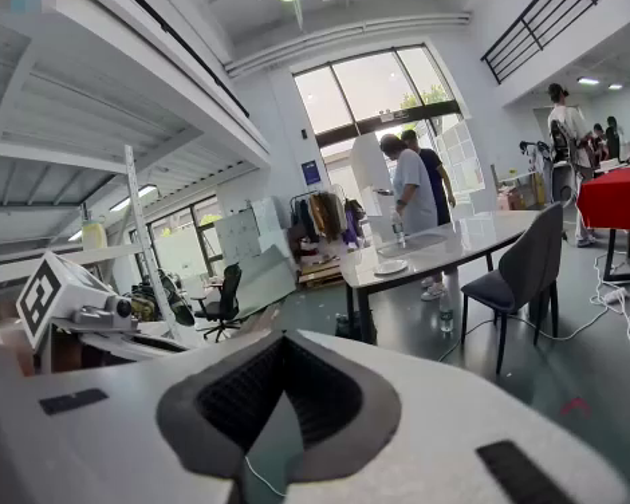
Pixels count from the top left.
measured depth of the spot at 266,65: 3.18 m
closer: the spot at 156,89 or the spot at 349,85: the spot at 156,89
the spot at 330,176 range from camera: 4.09 m
the spot at 287,325 z-depth: 2.25 m
range to the spot at 227,103: 1.83 m
